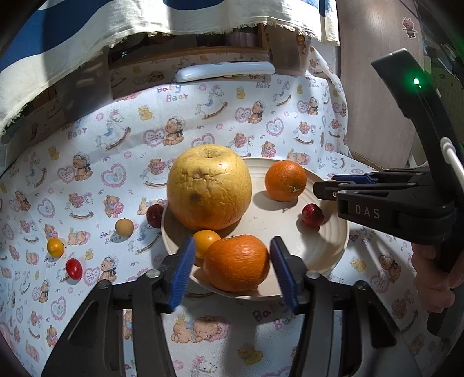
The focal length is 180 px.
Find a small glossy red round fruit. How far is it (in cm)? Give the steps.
Position in the image: (311, 214)
Edges: (304, 224), (320, 208)
Span in pixels = √((320 - 304)² + (224 - 208)²) = 23 px
True span ≈ 2.2 cm
Depth = focal length × true span / span in pixels = 180 × 2.2 / 23 = 17.2 cm
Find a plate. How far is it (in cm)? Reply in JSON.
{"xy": [266, 219], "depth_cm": 19.2}
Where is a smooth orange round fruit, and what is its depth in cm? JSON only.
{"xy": [203, 238], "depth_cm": 14.9}
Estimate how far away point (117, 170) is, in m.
0.197
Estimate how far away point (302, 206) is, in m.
0.203
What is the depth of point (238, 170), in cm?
15.7
